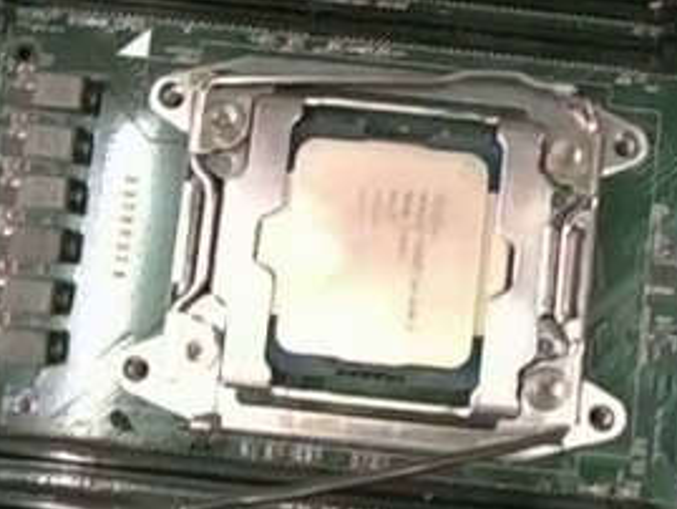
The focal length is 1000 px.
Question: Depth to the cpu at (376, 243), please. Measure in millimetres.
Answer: roughly 200 millimetres

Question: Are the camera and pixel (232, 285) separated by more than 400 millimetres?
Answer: no

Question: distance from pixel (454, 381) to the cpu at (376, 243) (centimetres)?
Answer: roughly 3.2 centimetres

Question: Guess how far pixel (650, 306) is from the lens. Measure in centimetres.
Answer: roughly 20.4 centimetres

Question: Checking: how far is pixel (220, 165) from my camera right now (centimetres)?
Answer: roughly 20.8 centimetres

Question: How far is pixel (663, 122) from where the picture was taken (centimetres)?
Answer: roughly 20.6 centimetres

